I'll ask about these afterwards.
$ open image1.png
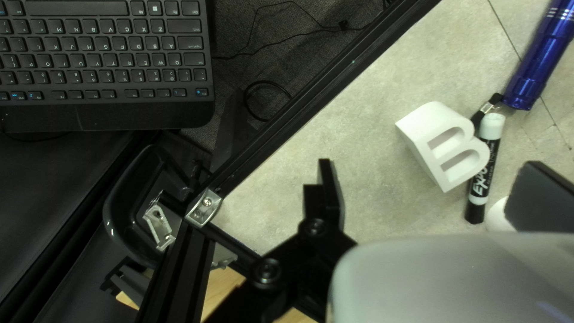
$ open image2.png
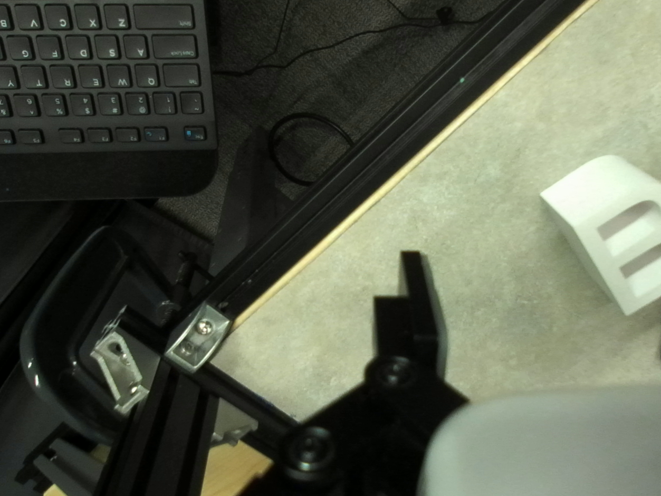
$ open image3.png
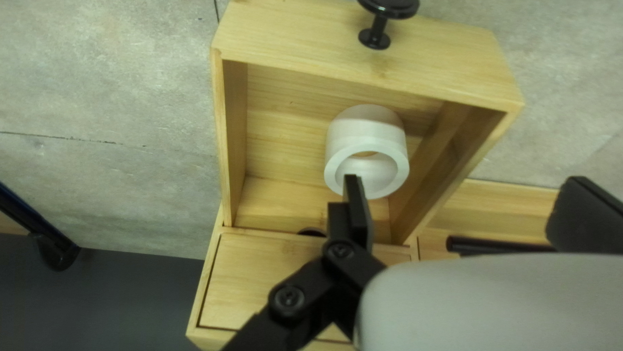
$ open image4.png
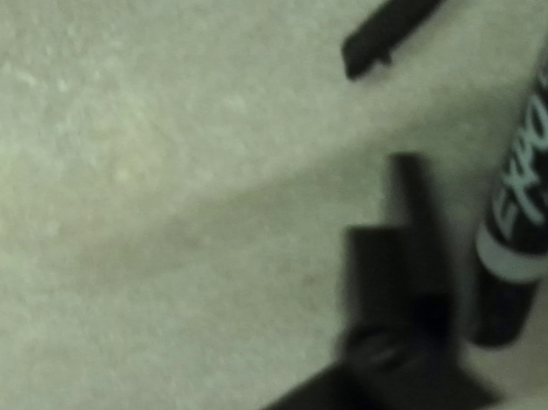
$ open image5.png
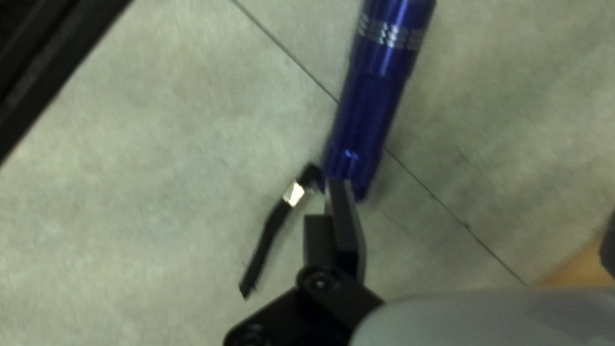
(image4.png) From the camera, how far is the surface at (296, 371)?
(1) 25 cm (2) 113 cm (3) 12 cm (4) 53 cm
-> 1
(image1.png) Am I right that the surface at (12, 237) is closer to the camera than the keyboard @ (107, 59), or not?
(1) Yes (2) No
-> 2
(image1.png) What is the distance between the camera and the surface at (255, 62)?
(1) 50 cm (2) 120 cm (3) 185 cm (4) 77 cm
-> 2
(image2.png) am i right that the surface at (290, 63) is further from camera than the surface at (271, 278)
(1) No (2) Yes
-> 2
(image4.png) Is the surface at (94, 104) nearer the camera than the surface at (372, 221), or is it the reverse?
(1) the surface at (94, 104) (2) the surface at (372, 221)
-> 1
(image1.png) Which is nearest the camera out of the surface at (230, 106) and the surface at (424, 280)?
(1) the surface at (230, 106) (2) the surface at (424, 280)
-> 2
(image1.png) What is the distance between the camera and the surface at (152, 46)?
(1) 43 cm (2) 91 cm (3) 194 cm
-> 1
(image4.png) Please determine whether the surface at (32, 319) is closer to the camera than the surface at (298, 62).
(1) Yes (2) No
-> 2
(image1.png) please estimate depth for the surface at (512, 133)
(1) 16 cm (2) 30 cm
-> 2
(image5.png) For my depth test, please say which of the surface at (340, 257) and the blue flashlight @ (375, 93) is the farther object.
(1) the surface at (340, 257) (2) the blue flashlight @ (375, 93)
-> 2
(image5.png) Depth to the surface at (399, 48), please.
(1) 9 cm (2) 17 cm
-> 2
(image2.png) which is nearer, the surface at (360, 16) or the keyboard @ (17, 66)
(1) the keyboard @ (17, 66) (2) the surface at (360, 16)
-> 1
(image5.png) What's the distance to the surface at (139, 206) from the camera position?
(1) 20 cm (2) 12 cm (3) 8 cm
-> 1
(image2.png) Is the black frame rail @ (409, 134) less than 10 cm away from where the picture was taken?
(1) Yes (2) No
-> 2
